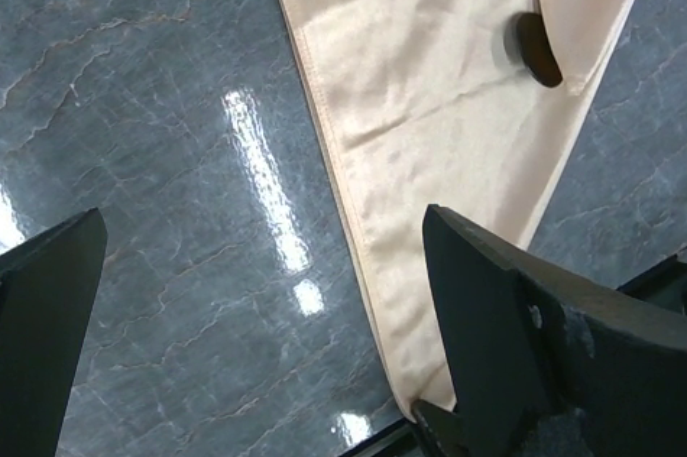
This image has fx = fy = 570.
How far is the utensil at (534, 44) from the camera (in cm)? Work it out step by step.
Real span ≈ 5.2 cm
Edge pixels: (523, 13), (549, 87)
Span in pixels = √((549 - 523)² + (87 - 13)²) = 78 px
Distance from the camera = focal length × real span / span in pixels = 570 × 5.2 / 78 = 38.0 cm
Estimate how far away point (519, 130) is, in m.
0.383
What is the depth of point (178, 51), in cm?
30.2
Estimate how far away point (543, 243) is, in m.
0.401
